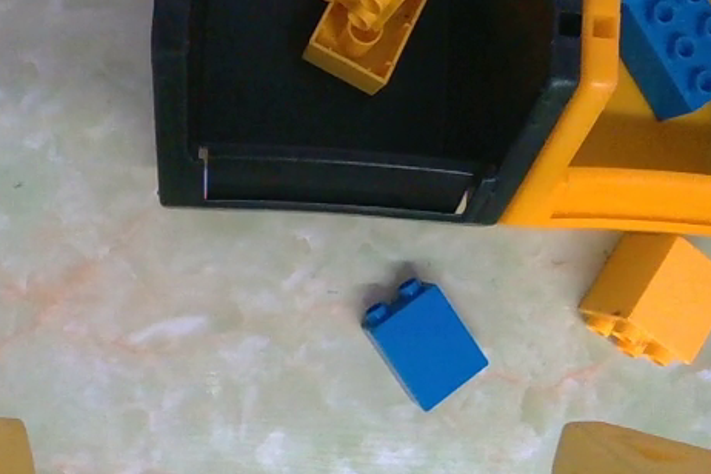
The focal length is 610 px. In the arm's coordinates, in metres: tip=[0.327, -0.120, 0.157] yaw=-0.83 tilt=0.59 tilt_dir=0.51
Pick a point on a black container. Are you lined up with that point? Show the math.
Black container: pixel (254, 86)
Where the gripper would land: (239, 323)
Offset right in the image ≈ 0.004 m
Offset up in the image ≈ 0.091 m
Image right, in the arm's axes = (cos(yaw), sin(yaw)) = (cos(-0.83), sin(-0.83)) = (0.675, -0.738)
Image up, in the arm's axes = (-sin(yaw), cos(yaw)) = (0.738, 0.675)
Move = offset right · image right + offset up · image up = 0.004 · (0.675, -0.738) + 0.091 · (0.738, 0.675) = (0.070, 0.058) m
Goal = tip + move = (0.327, -0.120) + (0.070, 0.058) = (0.397, -0.062) m
Distance to move = √(0.070² + 0.058²) = 0.091 m
Lined up (within 0.02 m)? 0.091 ≥ 0.02, so no
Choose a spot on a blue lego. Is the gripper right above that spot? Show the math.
Blue lego: pixel (423, 342)
Where the gripper would land: (239, 323)
Offset right in the image ≈ 0.070 m
Offset up in the image ≈ -0.007 m
Image right, in the arm's axes = (cos(yaw), sin(yaw)) = (cos(-0.83), sin(-0.83)) = (0.675, -0.738)
Image up, in the arm's axes = (-sin(yaw), cos(yaw)) = (0.738, 0.675)
Move = offset right · image right + offset up · image up = 0.070 · (0.675, -0.738) + (-0.007) · (0.738, 0.675) = (0.042, -0.056) m
Goal = tip + move = (0.327, -0.120) + (0.042, -0.056) = (0.369, -0.176) m
Distance to move = √(0.042² + (-0.056)²) = 0.070 m
Lined up (within 0.02 m)? 0.070 ≥ 0.02, so no
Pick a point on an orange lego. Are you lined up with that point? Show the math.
Orange lego: pixel (657, 297)
Where the gripper would land: (239, 323)
Offset right in the image ≈ 0.155 m
Offset up in the image ≈ 0.011 m
Image right, in the arm's axes = (cos(yaw), sin(yaw)) = (cos(-0.83), sin(-0.83)) = (0.675, -0.738)
Image up, in the arm's axes = (-sin(yaw), cos(yaw)) = (0.738, 0.675)
Move = offset right · image right + offset up · image up = 0.155 · (0.675, -0.738) + 0.011 · (0.738, 0.675) = (0.113, -0.107) m
Goal = tip + move = (0.327, -0.120) + (0.113, -0.107) = (0.440, -0.227) m
Distance to move = √(0.113² + (-0.107)²) = 0.156 m
Lined up (within 0.02 m)? 0.156 ≥ 0.02, so no
